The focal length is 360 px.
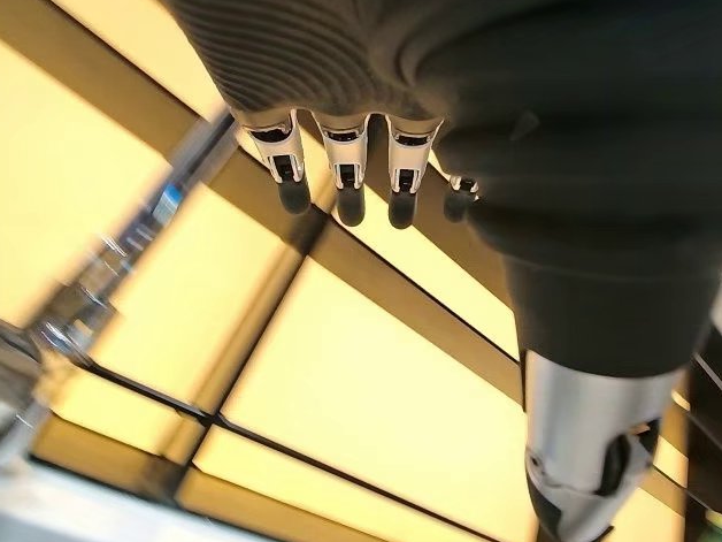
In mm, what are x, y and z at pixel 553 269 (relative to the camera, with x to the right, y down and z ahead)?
(33, 0, 62)

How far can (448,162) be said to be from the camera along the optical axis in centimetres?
6.7

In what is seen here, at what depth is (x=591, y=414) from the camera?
0.243ft

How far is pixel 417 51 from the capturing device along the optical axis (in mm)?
56

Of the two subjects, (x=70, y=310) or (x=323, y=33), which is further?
(x=70, y=310)

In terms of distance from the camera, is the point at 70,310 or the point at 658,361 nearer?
the point at 658,361

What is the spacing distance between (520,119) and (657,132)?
0.055 ft

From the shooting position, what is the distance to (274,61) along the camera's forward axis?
76mm

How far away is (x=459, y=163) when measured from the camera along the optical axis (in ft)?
0.214

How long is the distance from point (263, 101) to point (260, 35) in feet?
0.075

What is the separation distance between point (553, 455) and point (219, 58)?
0.118m

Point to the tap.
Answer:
(118, 271)

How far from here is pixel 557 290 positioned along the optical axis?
64 millimetres

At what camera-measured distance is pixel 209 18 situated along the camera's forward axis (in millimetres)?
70

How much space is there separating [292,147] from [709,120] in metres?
0.124

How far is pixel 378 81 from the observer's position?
7.5 centimetres

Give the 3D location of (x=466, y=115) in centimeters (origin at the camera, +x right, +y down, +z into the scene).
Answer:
(1.7, -2.5, 6.0)

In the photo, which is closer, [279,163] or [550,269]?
[550,269]
